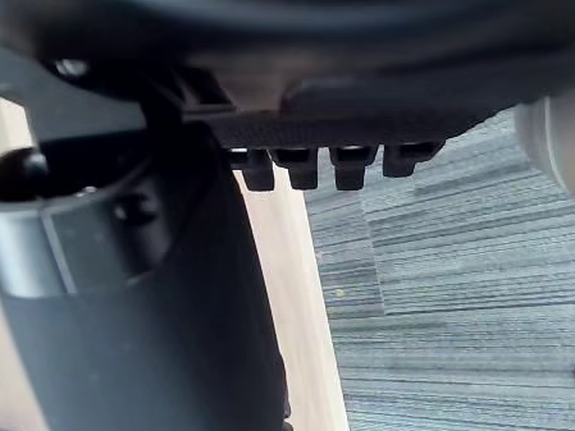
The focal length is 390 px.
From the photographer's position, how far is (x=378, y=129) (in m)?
0.075

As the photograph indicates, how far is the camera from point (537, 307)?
1.687 ft

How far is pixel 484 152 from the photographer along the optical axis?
54.3 cm

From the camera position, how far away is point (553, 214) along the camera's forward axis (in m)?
0.497

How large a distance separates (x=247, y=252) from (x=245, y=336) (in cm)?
1.5

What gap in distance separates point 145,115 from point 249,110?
18 mm

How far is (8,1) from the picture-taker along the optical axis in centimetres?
4.7

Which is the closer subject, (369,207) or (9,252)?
(9,252)

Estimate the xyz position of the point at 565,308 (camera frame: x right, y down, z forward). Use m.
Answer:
(0.378, 0.127, 0.496)

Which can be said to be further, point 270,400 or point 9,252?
point 270,400

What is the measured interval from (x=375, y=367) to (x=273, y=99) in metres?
0.688

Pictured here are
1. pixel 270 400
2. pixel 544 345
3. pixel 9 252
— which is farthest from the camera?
pixel 544 345

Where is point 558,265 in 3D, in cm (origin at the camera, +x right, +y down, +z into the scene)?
(36.8, 6.7, 49.7)

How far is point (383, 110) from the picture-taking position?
0.066m

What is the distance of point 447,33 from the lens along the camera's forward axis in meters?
0.046

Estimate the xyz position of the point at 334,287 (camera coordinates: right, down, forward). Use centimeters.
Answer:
(8.9, 13.3, 70.2)

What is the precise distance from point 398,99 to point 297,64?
1.8cm

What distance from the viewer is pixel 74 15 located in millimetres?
47

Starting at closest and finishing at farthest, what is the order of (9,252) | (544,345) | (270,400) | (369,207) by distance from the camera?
(9,252)
(270,400)
(544,345)
(369,207)

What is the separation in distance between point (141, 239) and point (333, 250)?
65.9 cm

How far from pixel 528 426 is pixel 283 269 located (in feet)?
1.467

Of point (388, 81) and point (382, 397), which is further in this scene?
point (382, 397)

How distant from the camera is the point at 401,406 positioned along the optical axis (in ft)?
2.101
